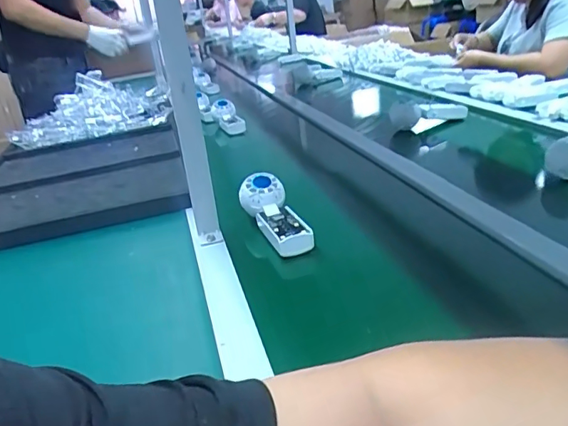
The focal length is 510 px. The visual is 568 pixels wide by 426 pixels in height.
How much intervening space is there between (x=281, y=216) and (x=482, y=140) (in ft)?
3.715

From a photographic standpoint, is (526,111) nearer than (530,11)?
Yes

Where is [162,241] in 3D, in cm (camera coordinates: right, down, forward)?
(-16.0, 3.8, 66.8)

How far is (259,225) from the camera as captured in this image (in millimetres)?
682

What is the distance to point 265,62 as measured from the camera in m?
2.605

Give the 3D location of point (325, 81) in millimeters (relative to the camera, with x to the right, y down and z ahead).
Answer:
(142, -453, 1767)

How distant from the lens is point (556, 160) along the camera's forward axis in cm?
74.2

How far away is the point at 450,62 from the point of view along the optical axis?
1.633m

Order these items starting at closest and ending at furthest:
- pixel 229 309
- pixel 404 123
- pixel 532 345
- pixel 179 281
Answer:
pixel 532 345, pixel 179 281, pixel 229 309, pixel 404 123

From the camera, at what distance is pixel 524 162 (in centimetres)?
155.4

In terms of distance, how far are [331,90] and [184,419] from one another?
65.79 inches

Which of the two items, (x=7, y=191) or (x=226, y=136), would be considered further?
(x=226, y=136)

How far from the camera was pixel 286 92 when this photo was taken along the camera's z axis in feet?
6.750

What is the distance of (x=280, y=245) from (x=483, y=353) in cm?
35.9

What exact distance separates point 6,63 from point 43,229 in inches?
64.28

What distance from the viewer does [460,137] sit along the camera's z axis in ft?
5.218

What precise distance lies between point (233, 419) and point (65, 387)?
0.068 meters

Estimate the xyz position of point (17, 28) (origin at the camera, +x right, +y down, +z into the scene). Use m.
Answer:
(-1.009, -0.699, 1.919)

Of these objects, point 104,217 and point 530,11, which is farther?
point 530,11

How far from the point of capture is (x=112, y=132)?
1.357m

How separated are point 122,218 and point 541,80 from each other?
1.071 meters

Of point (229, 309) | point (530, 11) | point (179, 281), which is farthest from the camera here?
point (530, 11)

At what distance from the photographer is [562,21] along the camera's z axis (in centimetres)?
141.3
